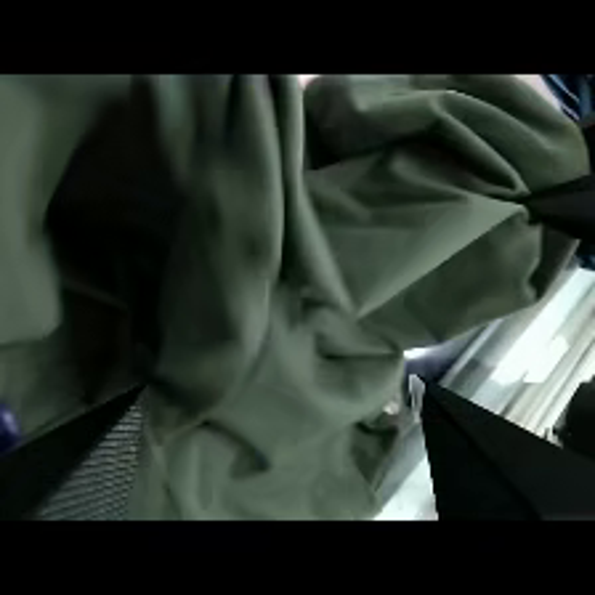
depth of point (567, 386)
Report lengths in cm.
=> 69.5 cm from the camera.
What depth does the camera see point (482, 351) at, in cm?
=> It's 59.9 cm away.
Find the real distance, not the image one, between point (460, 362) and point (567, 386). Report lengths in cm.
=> 19.3 cm
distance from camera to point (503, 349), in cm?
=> 61.5 cm, roughly.
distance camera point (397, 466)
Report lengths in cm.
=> 50.1 cm or so.
